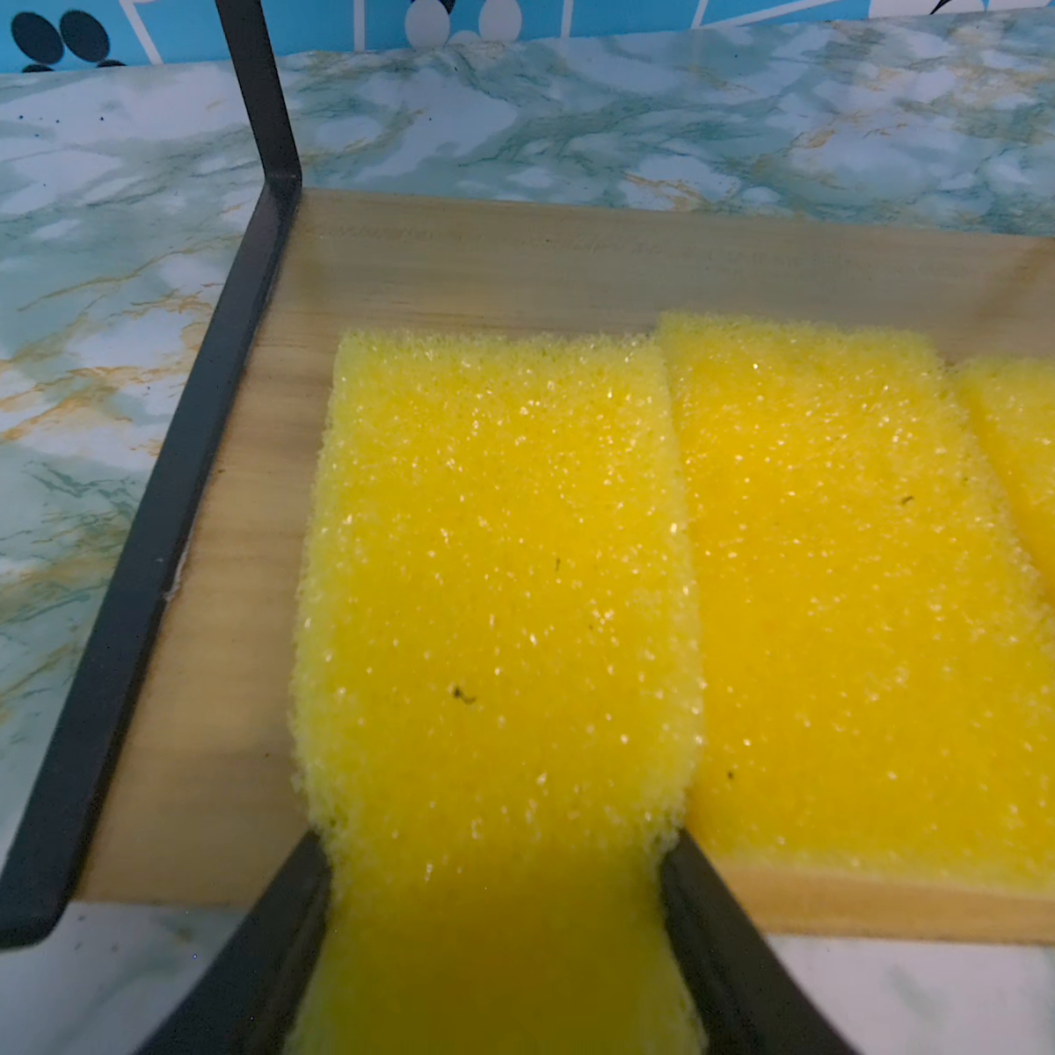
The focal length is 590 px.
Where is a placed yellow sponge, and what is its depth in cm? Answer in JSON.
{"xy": [905, 734], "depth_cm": 10.0}
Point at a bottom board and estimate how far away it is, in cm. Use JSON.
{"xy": [389, 258], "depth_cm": 19.3}
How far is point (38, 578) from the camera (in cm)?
14.2
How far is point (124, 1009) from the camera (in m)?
0.10
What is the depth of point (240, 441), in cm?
15.2
